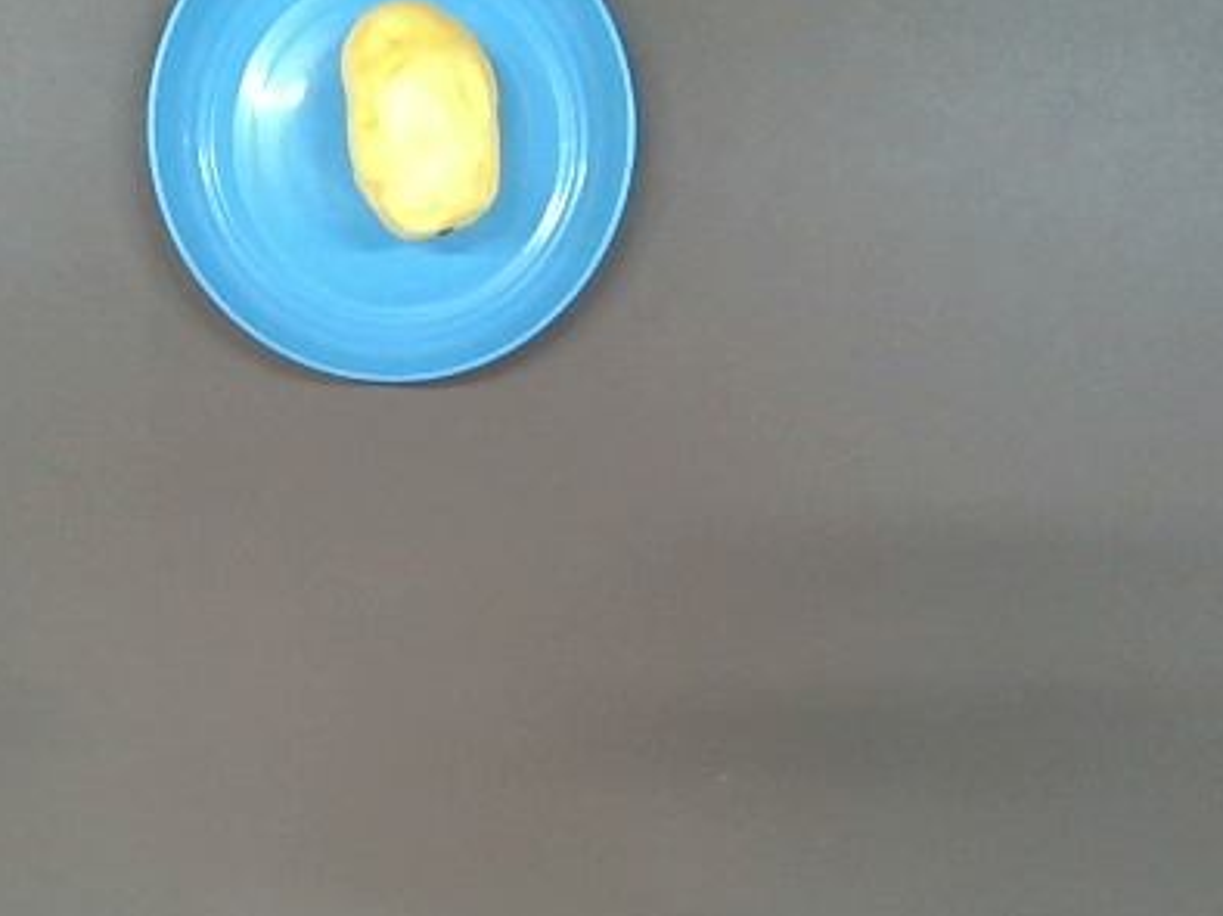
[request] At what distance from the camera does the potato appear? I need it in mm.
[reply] 461
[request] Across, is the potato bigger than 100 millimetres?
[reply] nope
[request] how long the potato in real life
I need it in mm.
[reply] 90
